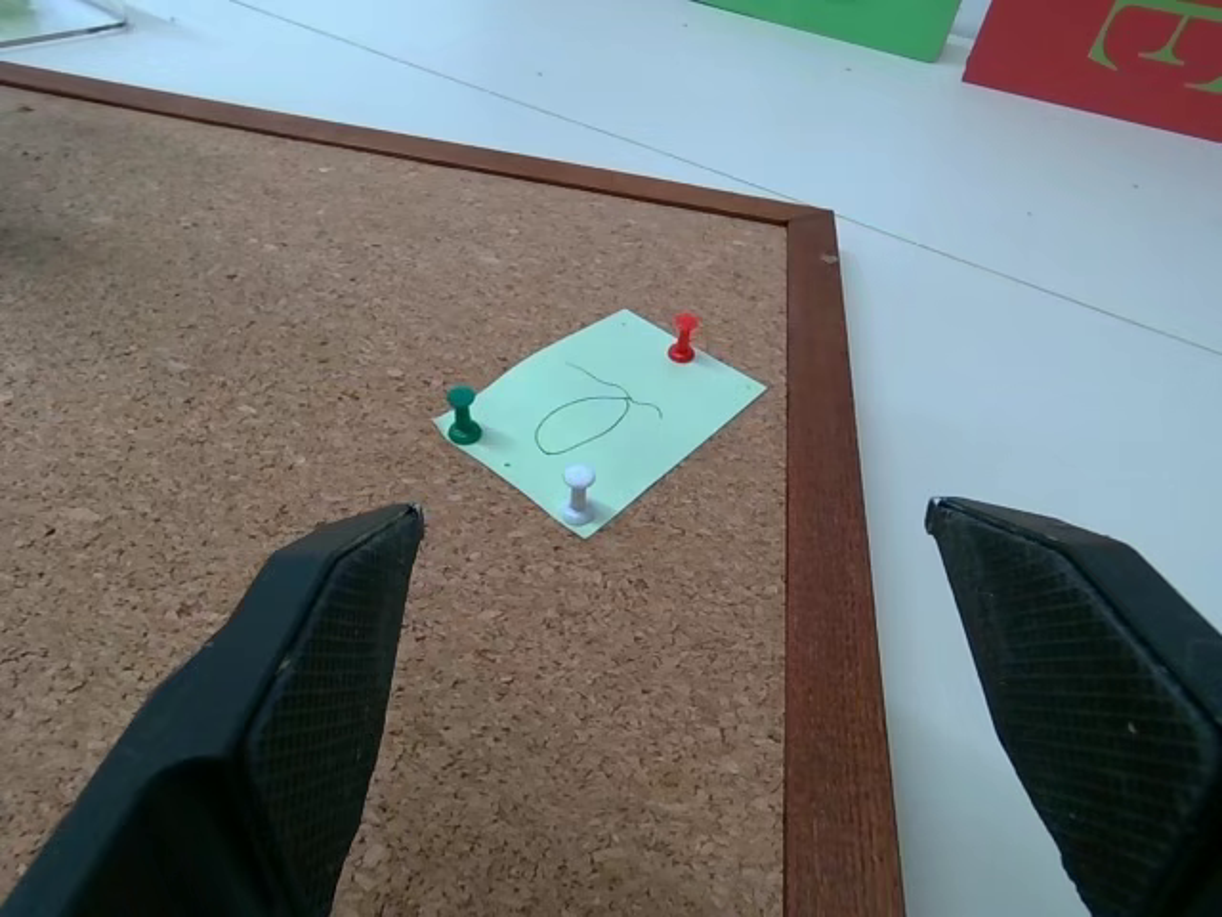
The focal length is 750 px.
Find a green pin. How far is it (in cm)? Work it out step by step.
Pixel: (463, 413)
Edges: (464, 386), (464, 444)
Apparent span = 444 - 386 = 58 px
Real span: about 1.4 cm
Distance from the camera = focal length * real span / apparent span = 750 * 1.4 / 58 = 18.1 cm
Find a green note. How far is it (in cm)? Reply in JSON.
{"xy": [608, 419], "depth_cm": 18.9}
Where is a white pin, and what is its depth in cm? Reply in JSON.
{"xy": [577, 493], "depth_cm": 16.0}
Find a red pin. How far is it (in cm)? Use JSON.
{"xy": [686, 339], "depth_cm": 20.9}
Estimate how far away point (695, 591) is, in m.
0.154
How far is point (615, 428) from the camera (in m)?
0.187
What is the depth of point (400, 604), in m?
0.093
